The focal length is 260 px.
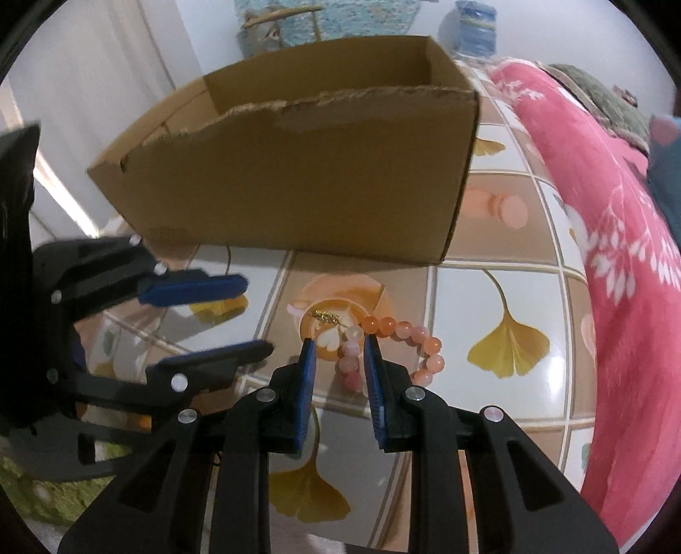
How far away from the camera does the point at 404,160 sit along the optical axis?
101mm

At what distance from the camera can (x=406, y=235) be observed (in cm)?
14.5

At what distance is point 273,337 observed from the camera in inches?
6.07

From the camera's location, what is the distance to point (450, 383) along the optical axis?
0.122 metres

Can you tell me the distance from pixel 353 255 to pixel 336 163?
2.91 inches

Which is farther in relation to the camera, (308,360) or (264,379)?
(264,379)

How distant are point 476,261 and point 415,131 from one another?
10.1 cm

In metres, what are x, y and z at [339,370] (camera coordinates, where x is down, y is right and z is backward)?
(0.048, 0.001, -0.138)

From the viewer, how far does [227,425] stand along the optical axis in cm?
6.2

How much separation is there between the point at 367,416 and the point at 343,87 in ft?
1.050

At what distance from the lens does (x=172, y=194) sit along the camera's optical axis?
14.9 centimetres

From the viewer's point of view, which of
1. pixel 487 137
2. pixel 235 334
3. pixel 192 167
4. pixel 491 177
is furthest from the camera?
pixel 487 137

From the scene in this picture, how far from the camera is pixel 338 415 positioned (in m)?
0.125

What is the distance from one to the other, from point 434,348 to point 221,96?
387 millimetres

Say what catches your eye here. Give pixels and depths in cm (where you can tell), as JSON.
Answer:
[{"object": "cardboard box", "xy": [297, 179], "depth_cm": 12.4}, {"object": "beaded bracelet", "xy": [393, 343]}]

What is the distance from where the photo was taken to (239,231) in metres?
0.177

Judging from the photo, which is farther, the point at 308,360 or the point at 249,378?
the point at 249,378

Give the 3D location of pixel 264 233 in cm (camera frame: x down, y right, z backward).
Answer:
(-3.3, -5.1, -17.4)
